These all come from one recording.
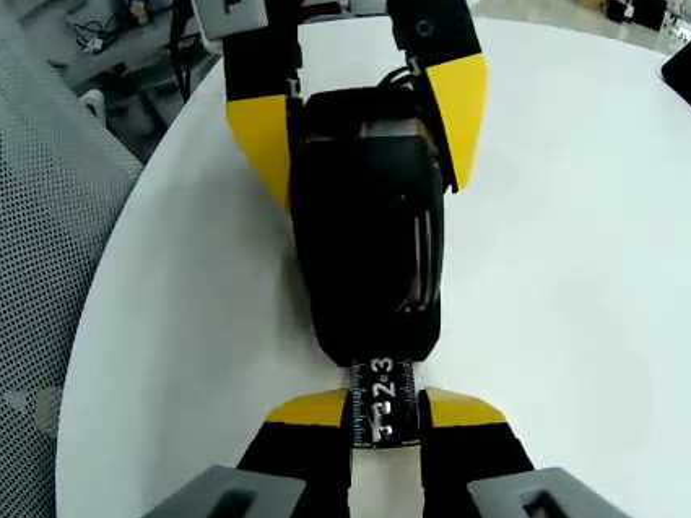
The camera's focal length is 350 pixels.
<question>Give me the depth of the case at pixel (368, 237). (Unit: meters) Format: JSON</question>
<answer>{"result_m": 0.096}</answer>
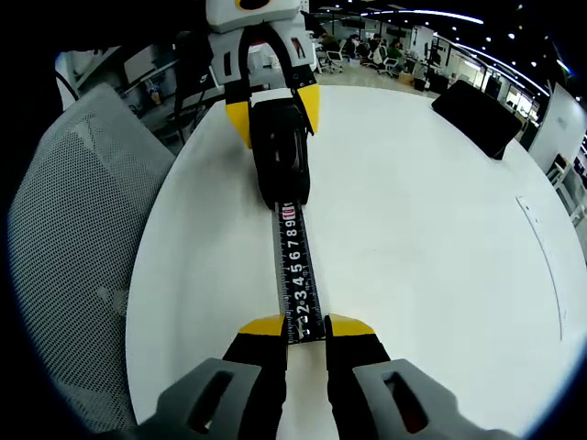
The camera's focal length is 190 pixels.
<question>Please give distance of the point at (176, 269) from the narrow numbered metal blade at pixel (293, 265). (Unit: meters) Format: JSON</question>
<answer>{"result_m": 0.110}</answer>
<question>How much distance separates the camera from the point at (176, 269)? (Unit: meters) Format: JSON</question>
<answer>{"result_m": 0.149}</answer>
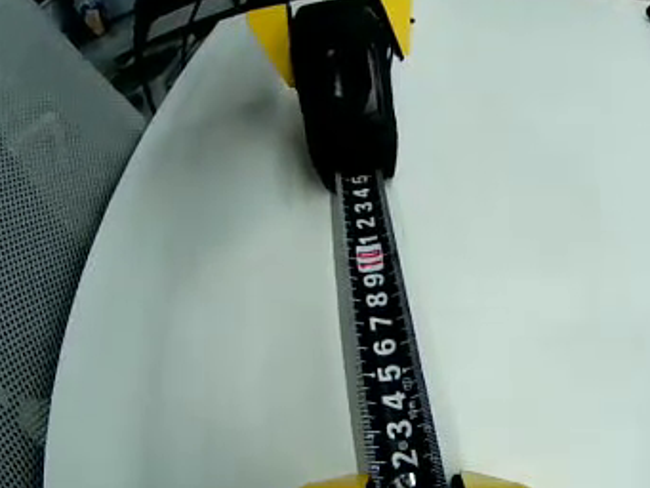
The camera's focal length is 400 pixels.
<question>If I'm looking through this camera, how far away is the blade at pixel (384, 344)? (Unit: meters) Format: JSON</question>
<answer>{"result_m": 0.140}</answer>
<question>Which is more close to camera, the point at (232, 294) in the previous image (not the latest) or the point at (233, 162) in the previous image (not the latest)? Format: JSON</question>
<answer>{"result": "point at (232, 294) in the previous image (not the latest)"}</answer>
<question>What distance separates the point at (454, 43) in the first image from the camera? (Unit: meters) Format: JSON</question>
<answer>{"result_m": 0.091}</answer>
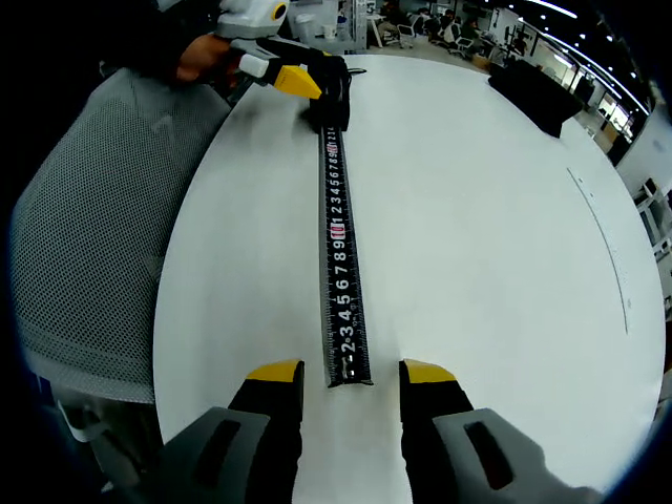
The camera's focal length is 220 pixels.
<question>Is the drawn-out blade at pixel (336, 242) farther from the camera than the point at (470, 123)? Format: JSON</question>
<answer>{"result": false}</answer>
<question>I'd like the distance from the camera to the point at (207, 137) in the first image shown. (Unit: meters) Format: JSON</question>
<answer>{"result_m": 0.242}</answer>
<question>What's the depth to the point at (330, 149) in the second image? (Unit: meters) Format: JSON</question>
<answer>{"result_m": 0.236}</answer>
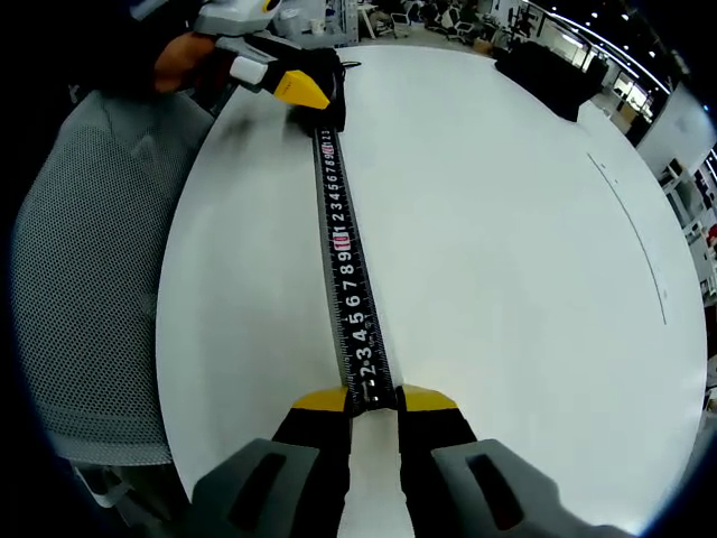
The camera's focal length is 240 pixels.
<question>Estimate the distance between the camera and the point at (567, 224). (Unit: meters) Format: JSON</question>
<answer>{"result_m": 0.171}</answer>
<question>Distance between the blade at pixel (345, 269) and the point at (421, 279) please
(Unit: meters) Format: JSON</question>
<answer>{"result_m": 0.050}</answer>
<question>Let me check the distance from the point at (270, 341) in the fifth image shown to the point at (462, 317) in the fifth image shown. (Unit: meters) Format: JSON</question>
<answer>{"result_m": 0.122}</answer>
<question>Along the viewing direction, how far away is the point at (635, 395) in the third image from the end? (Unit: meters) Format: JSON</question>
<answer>{"result_m": 0.112}</answer>
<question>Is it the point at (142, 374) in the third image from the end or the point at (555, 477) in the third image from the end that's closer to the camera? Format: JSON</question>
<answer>{"result": "point at (555, 477) in the third image from the end"}</answer>
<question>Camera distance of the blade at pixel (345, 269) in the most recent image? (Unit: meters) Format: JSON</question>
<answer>{"result_m": 0.138}</answer>
